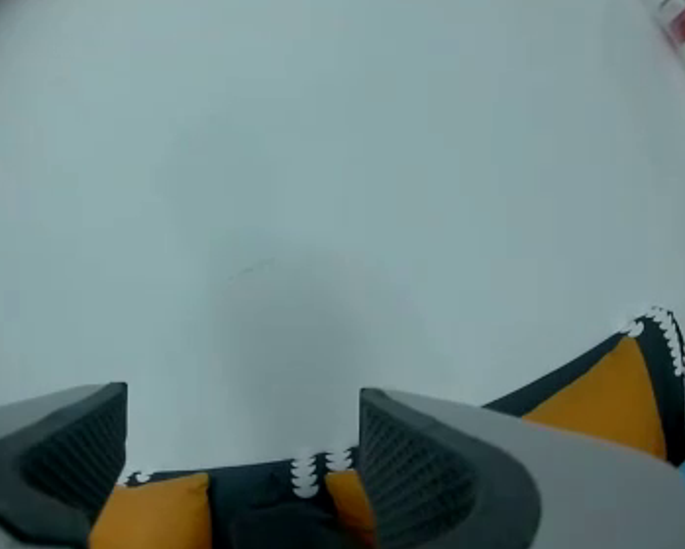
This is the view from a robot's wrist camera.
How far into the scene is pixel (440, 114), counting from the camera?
Approx. 48.6 centimeters

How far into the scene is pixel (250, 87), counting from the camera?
Approx. 47.7 centimeters

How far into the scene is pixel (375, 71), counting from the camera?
Approx. 47.8 centimeters

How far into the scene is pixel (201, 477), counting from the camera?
Approx. 46.9 centimeters

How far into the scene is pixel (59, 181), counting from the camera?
Approx. 47.8 centimeters

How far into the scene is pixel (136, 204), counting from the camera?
Approx. 49.2 centimeters

